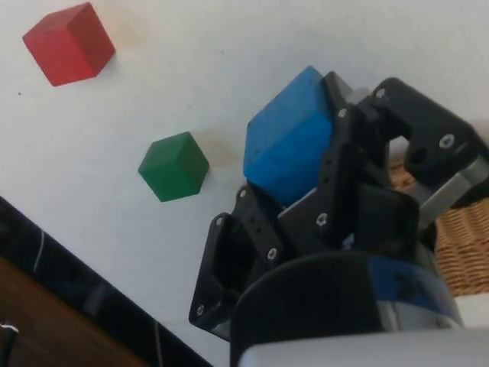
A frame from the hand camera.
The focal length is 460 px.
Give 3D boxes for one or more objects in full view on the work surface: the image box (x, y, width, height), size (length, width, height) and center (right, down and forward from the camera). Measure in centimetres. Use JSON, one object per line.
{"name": "red cube", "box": [23, 3, 92, 83], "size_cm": [5.0, 4.8, 5.1], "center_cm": [-15.4, -12.7, 42.4]}
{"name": "green cube", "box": [138, 132, 71, 70], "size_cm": [4.9, 4.8, 5.2], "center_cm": [-7.3, -2.0, 50.0]}

